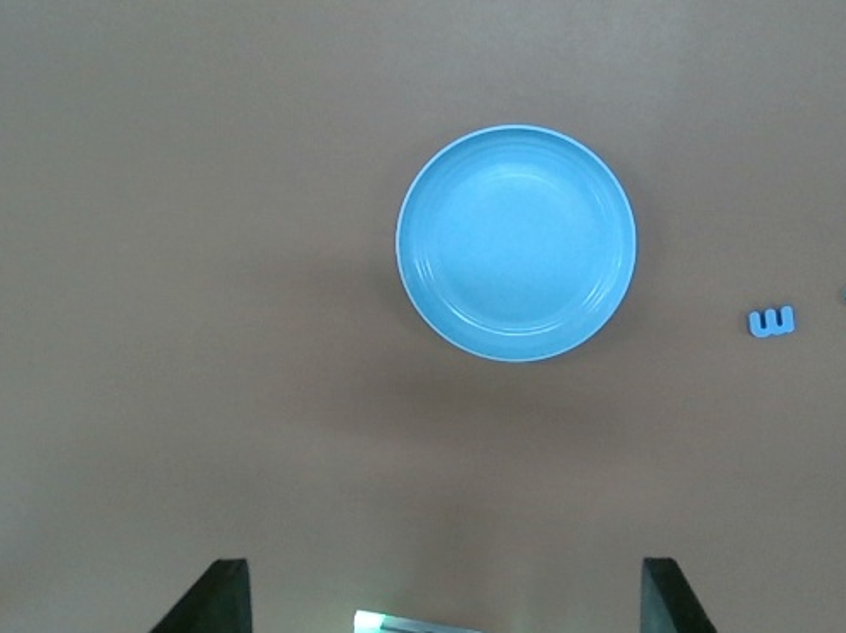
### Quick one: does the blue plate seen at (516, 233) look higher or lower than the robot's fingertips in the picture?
In the picture, the blue plate seen at (516, 233) appears higher than the robot's fingertips.

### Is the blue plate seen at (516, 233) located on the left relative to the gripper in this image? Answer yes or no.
No

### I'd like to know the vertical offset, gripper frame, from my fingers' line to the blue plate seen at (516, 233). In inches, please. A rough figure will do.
Offset is 4 inches up.

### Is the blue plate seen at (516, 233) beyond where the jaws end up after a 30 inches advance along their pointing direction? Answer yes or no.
No

